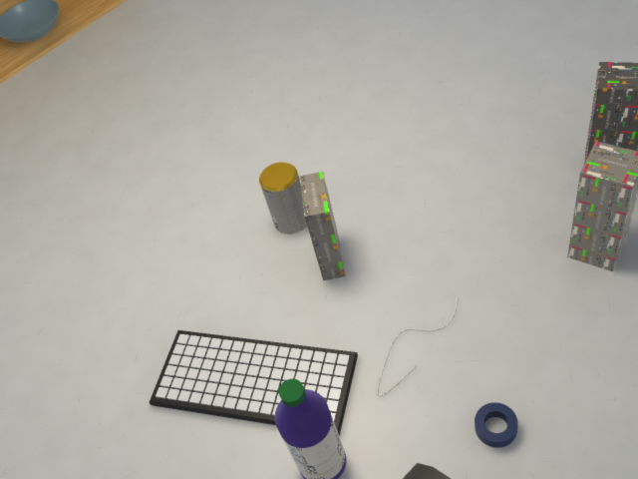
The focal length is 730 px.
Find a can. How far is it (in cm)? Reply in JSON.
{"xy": [283, 197], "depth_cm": 120.7}
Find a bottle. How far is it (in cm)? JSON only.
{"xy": [309, 432], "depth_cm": 87.6}
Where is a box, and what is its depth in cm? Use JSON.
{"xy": [604, 206], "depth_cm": 102.9}
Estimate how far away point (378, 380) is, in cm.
107.6
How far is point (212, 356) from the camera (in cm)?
113.6
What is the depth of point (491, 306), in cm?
112.4
